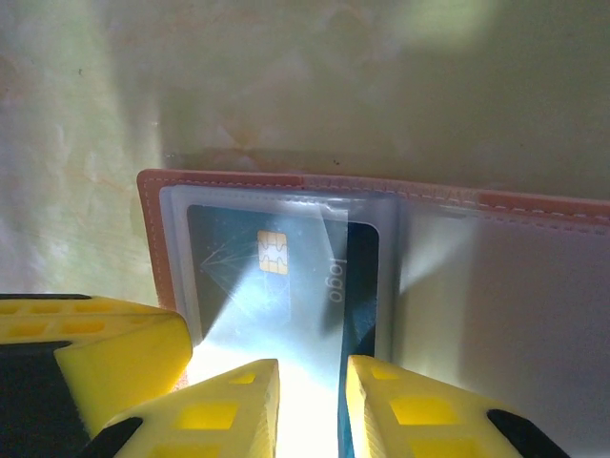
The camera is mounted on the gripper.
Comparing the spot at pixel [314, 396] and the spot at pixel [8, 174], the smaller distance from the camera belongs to the spot at pixel [314, 396].
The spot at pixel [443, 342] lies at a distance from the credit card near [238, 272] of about 6 centimeters.
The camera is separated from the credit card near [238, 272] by 10 centimeters.
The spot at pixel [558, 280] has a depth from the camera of 8 centimeters.
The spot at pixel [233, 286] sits 10 centimeters from the camera.
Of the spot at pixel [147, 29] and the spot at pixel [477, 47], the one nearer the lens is the spot at pixel [477, 47].
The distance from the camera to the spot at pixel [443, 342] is 9 centimeters.
